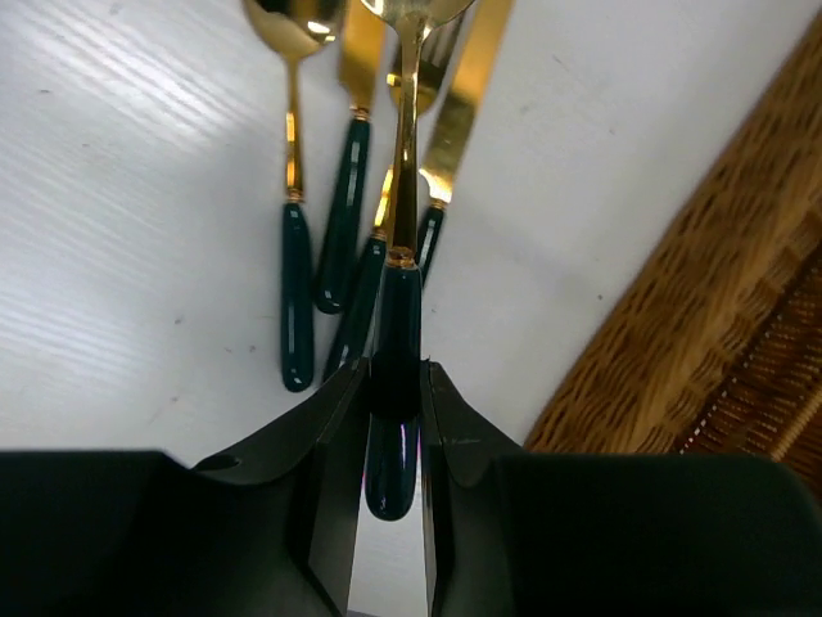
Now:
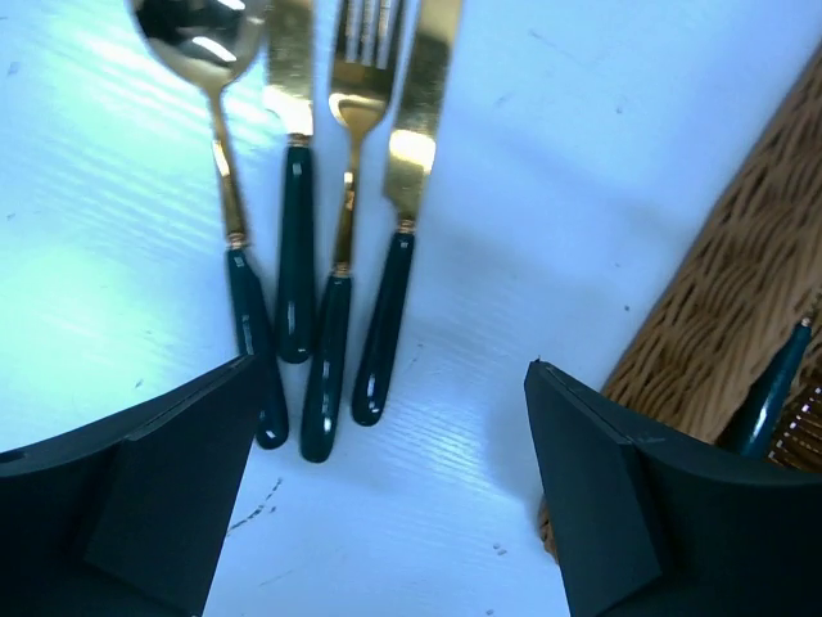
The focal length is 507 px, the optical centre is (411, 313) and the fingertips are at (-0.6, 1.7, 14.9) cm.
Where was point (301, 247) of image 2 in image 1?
[350, 211]
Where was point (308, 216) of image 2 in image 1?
[360, 185]
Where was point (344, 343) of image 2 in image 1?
[373, 303]
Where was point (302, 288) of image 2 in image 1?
[346, 246]
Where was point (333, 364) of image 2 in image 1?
[361, 324]
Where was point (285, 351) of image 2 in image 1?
[322, 302]
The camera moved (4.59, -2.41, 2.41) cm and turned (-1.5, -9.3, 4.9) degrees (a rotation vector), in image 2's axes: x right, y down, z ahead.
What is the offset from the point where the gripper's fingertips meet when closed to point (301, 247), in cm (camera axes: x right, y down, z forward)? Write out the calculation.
In image 1: (350, 211)
Lens distortion: small
Corrected for the turn = (350, 211) rotated by (1.5, 9.3, -4.9) degrees = (423, 200)
Shift in x = 423 − 301 = 122 px
Pixels from centre = 423 − 411 = 12 px
Depth = (focal length × move right − pixels from centre × move ahead) / shift = (507 × 4.59 − 12 × 2.41) / 122 = (2327.13 − 28.92) / 122 = 2298.21 / 122 = 18.8 cm
Right of the camera = (x − centre x) × depth / focal length = (301 − 411) × 18.8 / 507 = -4.1 cm
Down from the camera = (y − centre y) × depth / focal length = (247 − 313) × 18.8 / 507 = -2.4 cm
Offset = (right, down, depth) − fingertips = (-4.1, -2.4, 18.8) − (-0.6, 1.7, 14.9) = (-3.5, -4.1, 3.9) cm
Between the fingers? no
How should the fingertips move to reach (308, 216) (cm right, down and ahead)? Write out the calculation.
In image 1: (360, 185)
Lens distortion: small
Corrected for the turn = (360, 185) rotated by (1.5, 9.3, -4.9) degrees = (431, 173)
Shift in x = 431 − 308 = 123 px
Pixels from centre = 431 − 411 = 20 px
Depth = (focal length × move right − pixels from centre × move ahead) / shift = (507 × 4.59 − 20 × 2.41) / 123 = (2327.13 − 48.2) / 123 = 2278.93 / 123 = 18.5 cm
Right of the camera = (x − centre x) × depth / focal length = (308 − 411) × 18.5 / 507 = -3.8 cm
Down from the camera = (y − centre y) × depth / focal length = (216 − 313) × 18.5 / 507 = -3.5 cm
Offset = (right, down, depth) − fingertips = (-3.8, -3.5, 18.5) − (-0.6, 1.7, 14.9) = (-3.2, -5.2, 3.6) cm
Between the fingers? no
